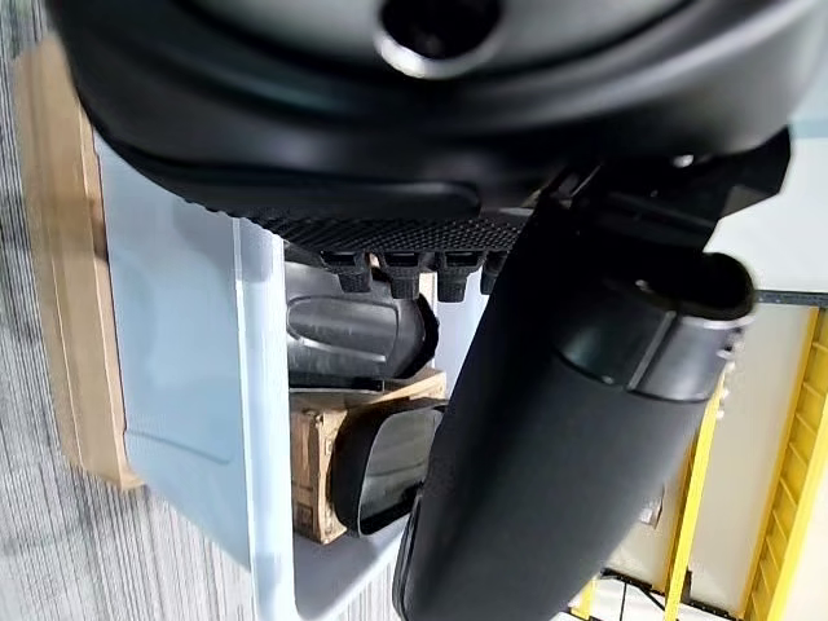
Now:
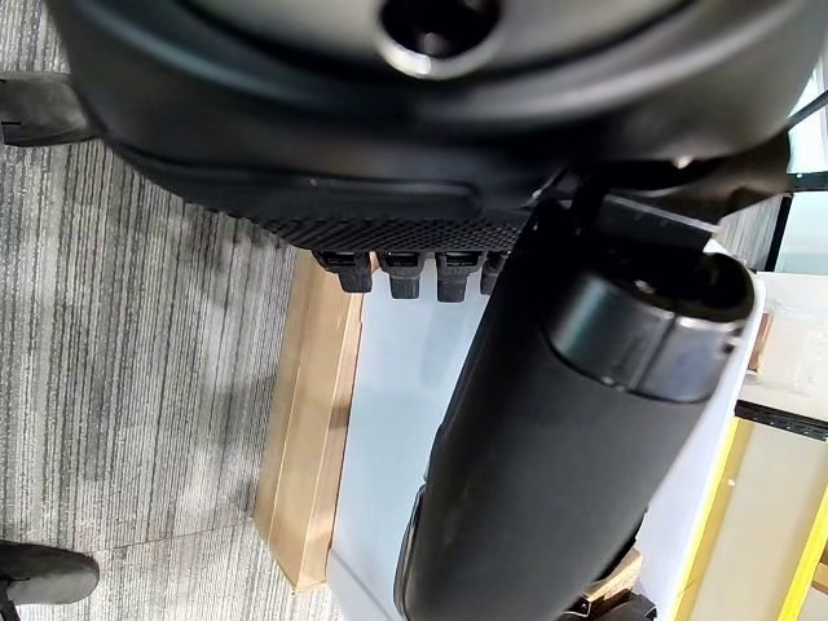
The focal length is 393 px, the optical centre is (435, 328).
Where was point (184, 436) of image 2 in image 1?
out of view
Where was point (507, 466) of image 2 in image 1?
on the gripper
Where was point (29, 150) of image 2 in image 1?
out of view
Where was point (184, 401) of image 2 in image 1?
out of view
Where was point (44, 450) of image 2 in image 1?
out of view
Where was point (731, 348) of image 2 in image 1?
on the gripper
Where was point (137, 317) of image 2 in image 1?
out of view
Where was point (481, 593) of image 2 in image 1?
on the gripper
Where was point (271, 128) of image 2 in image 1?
on the gripper
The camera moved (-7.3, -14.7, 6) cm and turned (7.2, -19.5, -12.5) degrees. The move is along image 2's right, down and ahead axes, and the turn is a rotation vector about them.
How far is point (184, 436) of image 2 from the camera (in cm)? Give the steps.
In image 1: out of view, so can't triangulate
Depth by eye ≈ 53.5 cm
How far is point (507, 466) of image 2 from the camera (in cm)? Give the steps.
In image 1: it moves with the camera, so can't triangulate
Depth by eye ≈ 6.0 cm
